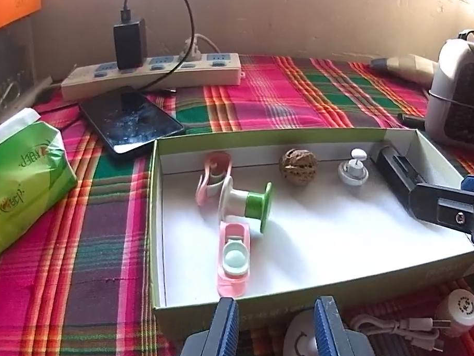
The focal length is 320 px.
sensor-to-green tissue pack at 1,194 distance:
0.172 metres.
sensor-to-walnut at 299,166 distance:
0.239 metres.
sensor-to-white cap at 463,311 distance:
0.167 metres.
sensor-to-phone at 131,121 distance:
0.293 metres.
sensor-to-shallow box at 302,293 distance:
0.150 metres.
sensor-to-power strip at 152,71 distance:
0.364 metres.
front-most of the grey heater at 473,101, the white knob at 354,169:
The white knob.
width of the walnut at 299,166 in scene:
0.029 metres.
